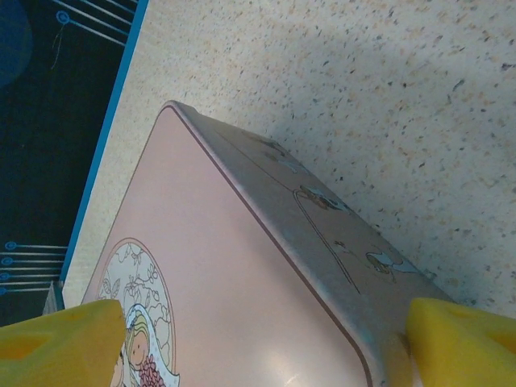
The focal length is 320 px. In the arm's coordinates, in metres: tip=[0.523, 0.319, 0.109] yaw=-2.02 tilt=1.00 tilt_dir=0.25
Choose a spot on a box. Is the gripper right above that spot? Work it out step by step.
Box: at (242, 307)
Where the gripper would land: (283, 311)
Gap right in the image ≈ -0.020 m
Gap up in the image ≈ -0.001 m
Image right, in the arm's axes = (cos(yaw), sin(yaw)) = (cos(-2.02), sin(-2.02)) = (-0.434, -0.901)
Image up, in the arm's axes = (-sin(yaw), cos(yaw)) = (0.901, -0.434)
Move = gap right × image right + gap up × image up = -0.020 × (-0.434, -0.901) + (-0.001) × (0.901, -0.434) = (0.008, 0.018) m
Goal = tip + move = (0.523, 0.319) + (0.008, 0.018) = (0.531, 0.337) m
Distance to move = √(0.008² + 0.018²) = 0.01970 m
Lined up (within 0.02 m)? 0.01970 < 0.02, so yes
